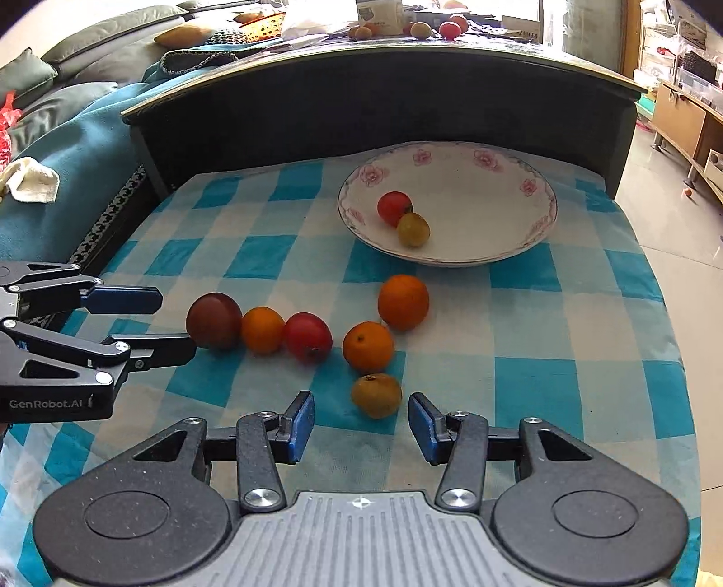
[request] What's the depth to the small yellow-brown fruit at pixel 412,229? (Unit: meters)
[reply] 0.241
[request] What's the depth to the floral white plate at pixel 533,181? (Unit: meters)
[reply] 0.252
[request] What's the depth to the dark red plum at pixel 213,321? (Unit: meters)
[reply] 0.210
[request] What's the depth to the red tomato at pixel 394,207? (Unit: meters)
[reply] 0.256
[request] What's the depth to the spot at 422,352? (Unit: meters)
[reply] 0.206
